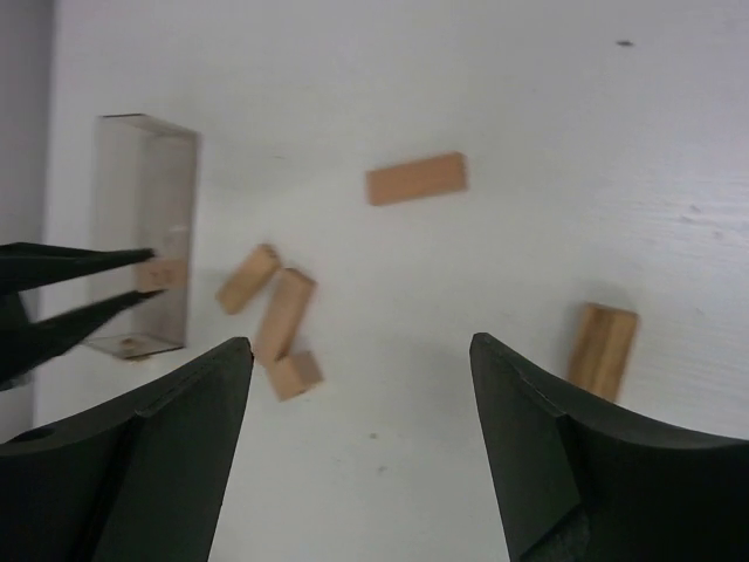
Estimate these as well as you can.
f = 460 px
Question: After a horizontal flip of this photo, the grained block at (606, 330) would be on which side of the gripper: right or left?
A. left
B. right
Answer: A.

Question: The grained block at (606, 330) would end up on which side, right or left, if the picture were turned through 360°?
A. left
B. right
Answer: B.

